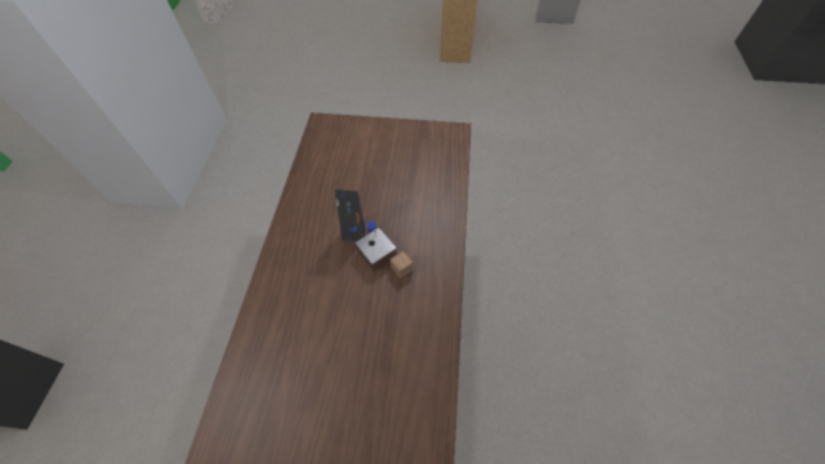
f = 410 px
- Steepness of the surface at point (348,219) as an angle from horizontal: 76 degrees
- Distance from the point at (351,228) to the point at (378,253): 11.2cm
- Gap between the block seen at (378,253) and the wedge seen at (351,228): 1.7cm
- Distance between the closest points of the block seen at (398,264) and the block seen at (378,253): 1.7cm
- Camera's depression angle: 57 degrees
